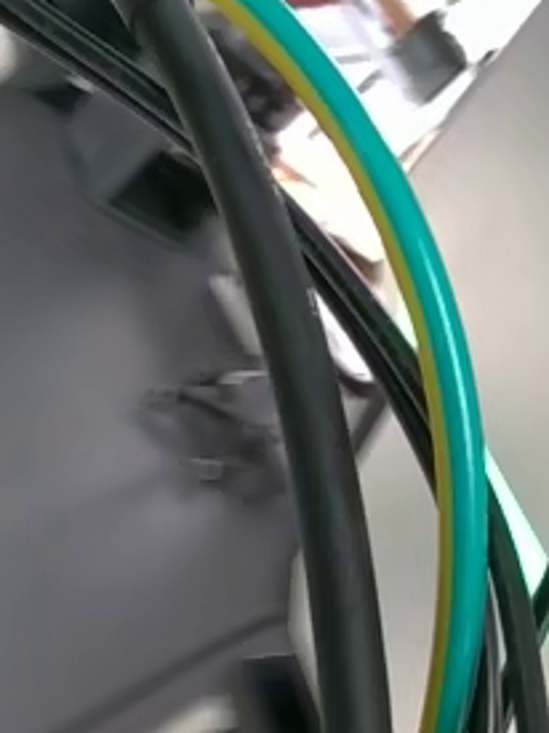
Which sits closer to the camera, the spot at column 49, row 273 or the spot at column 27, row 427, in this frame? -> the spot at column 27, row 427
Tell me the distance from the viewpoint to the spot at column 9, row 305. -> 2.30 metres
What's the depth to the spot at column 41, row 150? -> 2.94 metres
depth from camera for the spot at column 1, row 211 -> 2.54 metres
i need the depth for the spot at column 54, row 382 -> 2.25 metres
